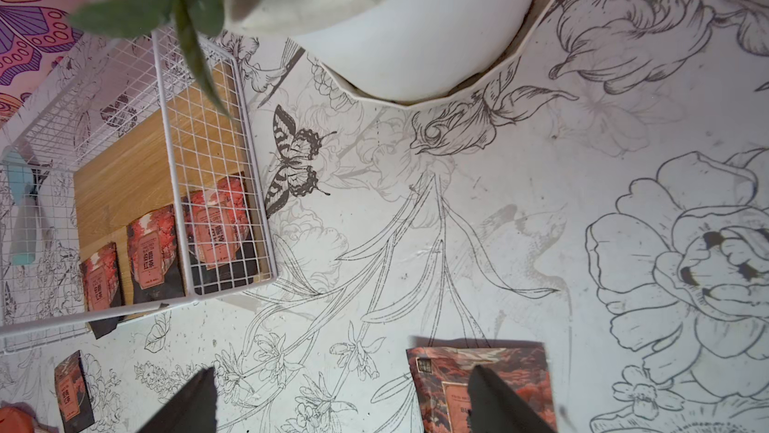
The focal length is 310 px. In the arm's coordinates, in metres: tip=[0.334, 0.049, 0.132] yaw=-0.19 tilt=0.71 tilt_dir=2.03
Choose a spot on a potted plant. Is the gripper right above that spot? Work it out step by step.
Potted plant: pixel (407, 12)
Spot straight below the gripper: (431, 309)
Error right in the picture ~ 0.017 m, after correcting for the viewing angle (in raw pixels, the point is left of the landing spot)
Error up in the picture ~ 0.115 m
Picture right, in the arm's axes = (cos(yaw), sin(yaw)) = (cos(-0.19), sin(-0.19)) = (0.982, -0.189)
Picture up, in the arm's axes = (-sin(yaw), cos(yaw)) = (0.189, 0.982)
Move = error right * picture right + error up * picture up = 0.017 * (0.982, -0.189) + 0.115 * (0.189, 0.982) = (0.038, 0.110) m
New position = tip + move = (0.334, 0.049) + (0.038, 0.110) = (0.372, 0.159) m
Length of the move = sqrt(0.038**2 + 0.110**2) = 0.116 m
Lined up (within 0.02 m)? 0.116 >= 0.02, so no
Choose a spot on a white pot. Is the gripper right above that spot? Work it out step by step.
White pot: pixel (407, 41)
Spot straight below the gripper: (431, 309)
Error right in the picture ~ 0.011 m, after correcting for the viewing angle (in raw pixels, the point is left of the landing spot)
Error up in the picture ~ 0.116 m
Picture right, in the arm's axes = (cos(yaw), sin(yaw)) = (cos(-0.19), sin(-0.19)) = (0.982, -0.189)
Picture up, in the arm's axes = (-sin(yaw), cos(yaw)) = (0.189, 0.982)
Move = error right * picture right + error up * picture up = 0.011 * (0.982, -0.189) + 0.116 * (0.189, 0.982) = (0.033, 0.112) m
New position = tip + move = (0.334, 0.049) + (0.033, 0.112) = (0.367, 0.161) m
Length of the move = sqrt(0.033**2 + 0.112**2) = 0.117 m
Lined up (within 0.02 m)? 0.117 >= 0.02, so no
